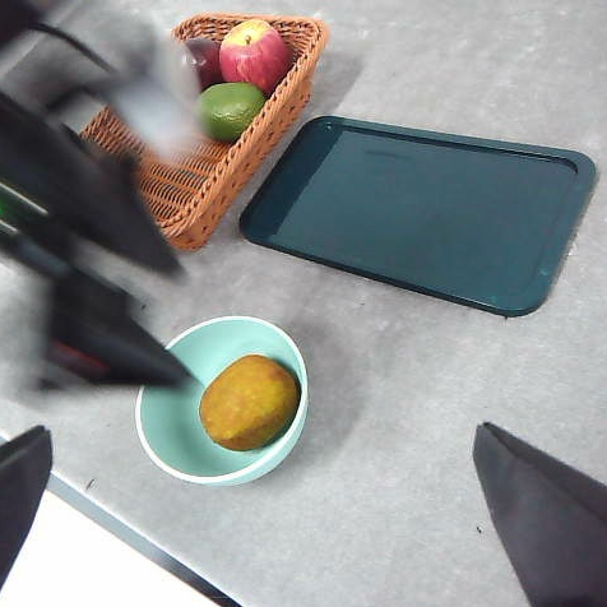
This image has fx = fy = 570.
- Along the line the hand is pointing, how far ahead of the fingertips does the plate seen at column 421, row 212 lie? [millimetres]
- 372 millimetres
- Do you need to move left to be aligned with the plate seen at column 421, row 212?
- no
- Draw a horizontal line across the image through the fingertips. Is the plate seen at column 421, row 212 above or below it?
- above
